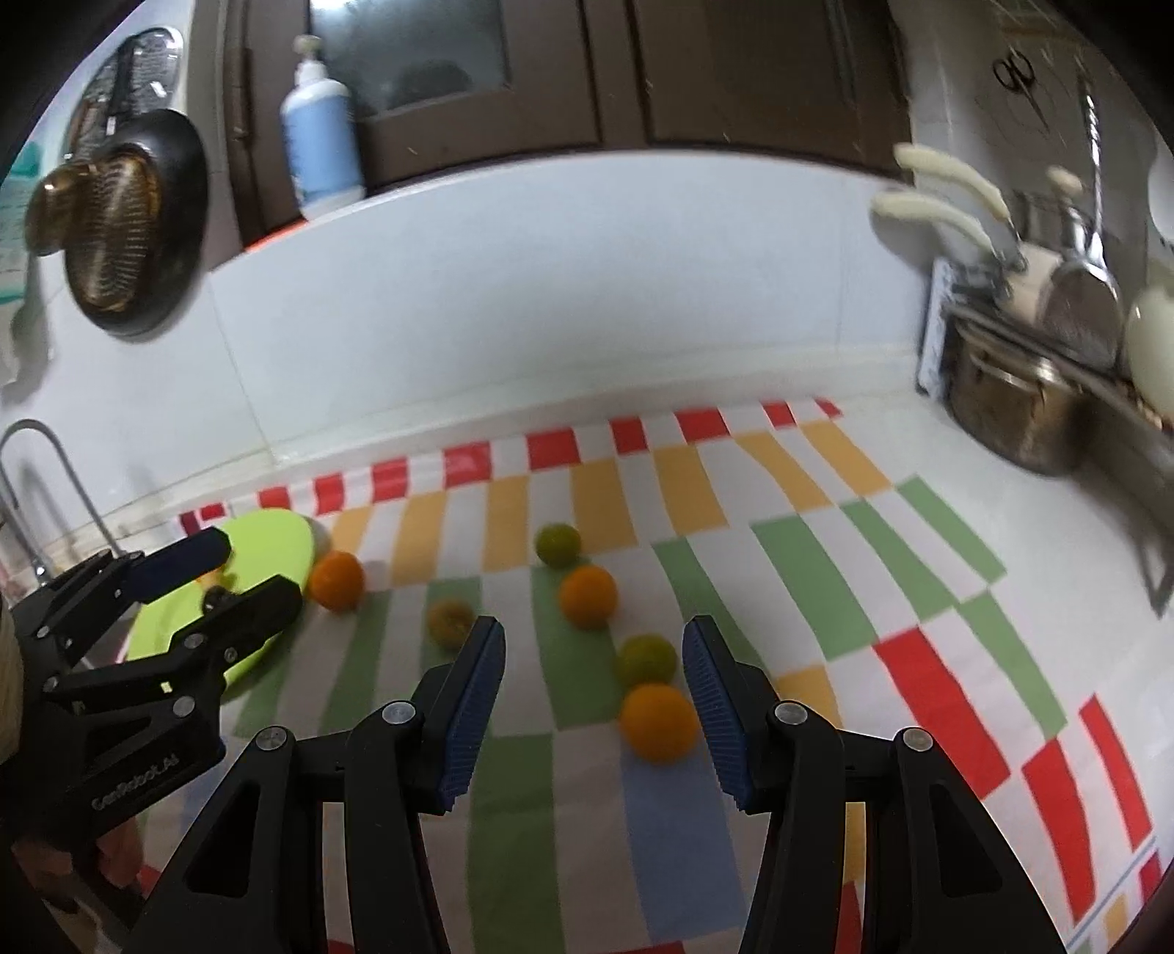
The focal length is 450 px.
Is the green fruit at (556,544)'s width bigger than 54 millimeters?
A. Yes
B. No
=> B.
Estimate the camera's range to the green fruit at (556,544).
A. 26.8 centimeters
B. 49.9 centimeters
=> A.
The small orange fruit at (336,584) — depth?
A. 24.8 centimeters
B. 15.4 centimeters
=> A.
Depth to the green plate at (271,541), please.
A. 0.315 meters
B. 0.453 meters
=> A.
